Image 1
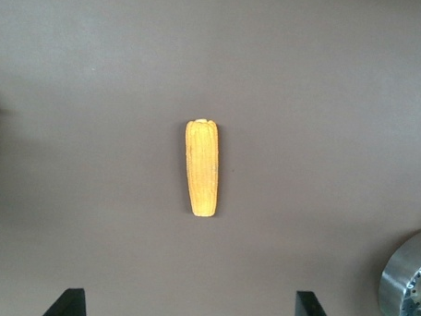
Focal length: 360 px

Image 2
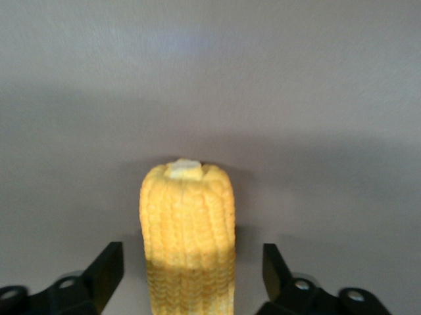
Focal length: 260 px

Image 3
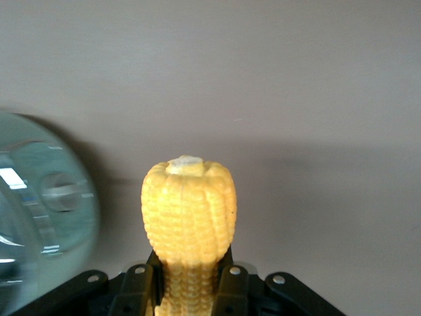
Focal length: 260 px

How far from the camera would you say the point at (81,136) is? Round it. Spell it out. thirty-two centimetres
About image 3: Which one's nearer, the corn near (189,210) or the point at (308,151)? the corn near (189,210)
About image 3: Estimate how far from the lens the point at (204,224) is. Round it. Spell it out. twelve centimetres
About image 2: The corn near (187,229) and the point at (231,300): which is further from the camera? the point at (231,300)
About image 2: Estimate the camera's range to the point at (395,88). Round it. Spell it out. fourteen centimetres
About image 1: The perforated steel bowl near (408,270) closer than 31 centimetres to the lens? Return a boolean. false
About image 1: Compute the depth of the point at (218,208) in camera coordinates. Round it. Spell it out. sixty-one centimetres
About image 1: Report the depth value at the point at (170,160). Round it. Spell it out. sixty centimetres
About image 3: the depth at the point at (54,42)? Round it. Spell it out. thirty centimetres
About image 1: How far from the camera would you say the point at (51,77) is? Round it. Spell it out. fifty-nine centimetres
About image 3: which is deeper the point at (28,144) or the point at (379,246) the point at (379,246)
